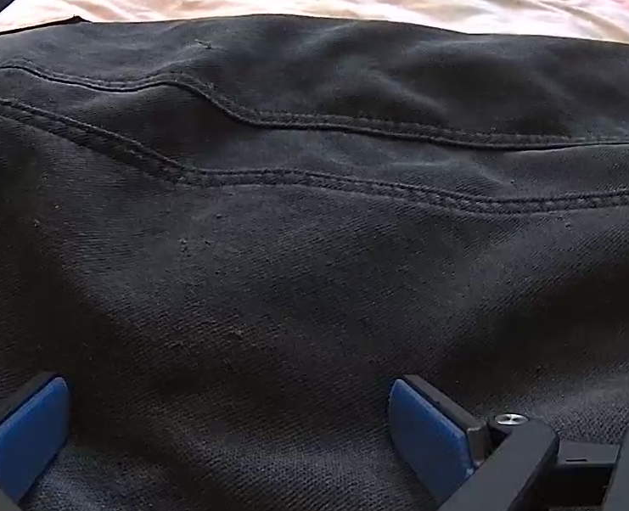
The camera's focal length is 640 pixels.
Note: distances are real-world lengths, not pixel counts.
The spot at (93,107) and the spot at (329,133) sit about 4 inches from each other.
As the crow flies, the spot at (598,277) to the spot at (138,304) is 6 inches.
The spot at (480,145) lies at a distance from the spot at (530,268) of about 3 inches.
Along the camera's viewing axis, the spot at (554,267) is 8 inches out.
